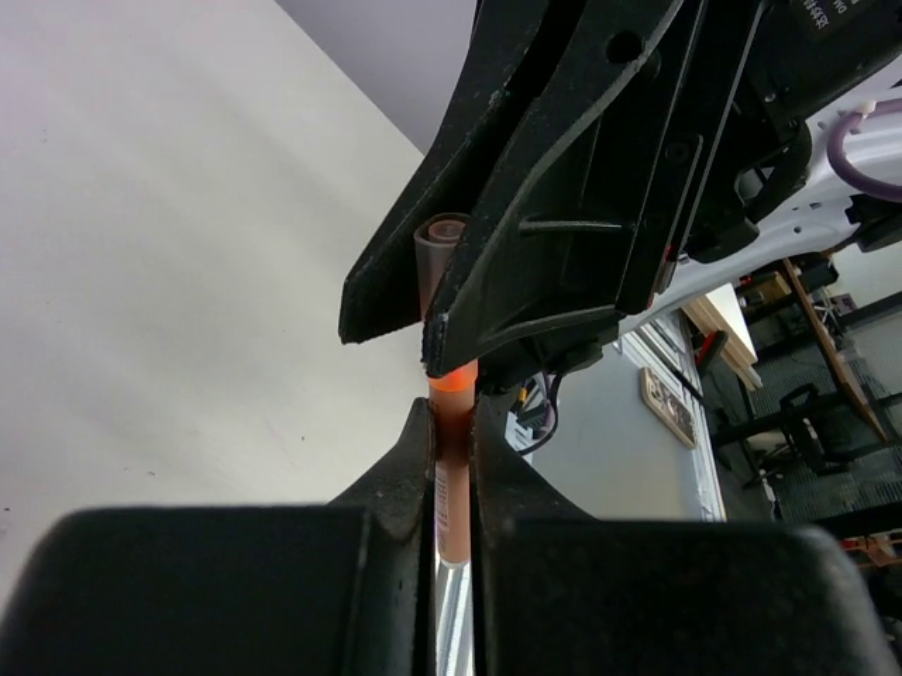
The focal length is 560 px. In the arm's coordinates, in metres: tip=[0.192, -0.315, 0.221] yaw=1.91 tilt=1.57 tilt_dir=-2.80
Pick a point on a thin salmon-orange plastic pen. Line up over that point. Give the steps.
Thin salmon-orange plastic pen: at (453, 393)
Spot straight below the gripper: (160, 583)
Gap right in the image ≈ -0.018 m, ignoring height (the point only appears right of the landing spot because of the viewpoint)
Gap up in the image ≈ -0.014 m, ignoring height (the point only appears above the landing spot because of the viewpoint)
Image right, in the arm's axes = (cos(yaw), sin(yaw)) = (cos(1.91), sin(1.91)) = (-0.333, 0.943)
Image up, in the arm's axes = (-sin(yaw), cos(yaw)) = (-0.943, -0.333)
Move = gap right × image right + gap up × image up = -0.018 × (-0.333, 0.943) + (-0.014) × (-0.943, -0.333) = (0.019, -0.012) m
New position = tip + move = (0.192, -0.315) + (0.019, -0.012) = (0.211, -0.327) m
Distance to move = √(0.019² + (-0.012)²) = 0.022 m
Lined up before moving (within 0.02 m)? 0.022 ≥ 0.02, so no
